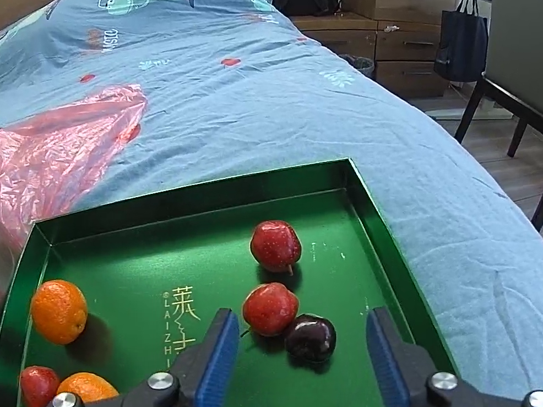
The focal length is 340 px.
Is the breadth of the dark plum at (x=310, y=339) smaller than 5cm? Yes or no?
Yes

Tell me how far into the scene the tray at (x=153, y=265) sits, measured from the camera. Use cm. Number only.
24.7

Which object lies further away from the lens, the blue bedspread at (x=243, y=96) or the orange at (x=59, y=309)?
blue bedspread

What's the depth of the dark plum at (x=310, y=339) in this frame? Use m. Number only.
0.183

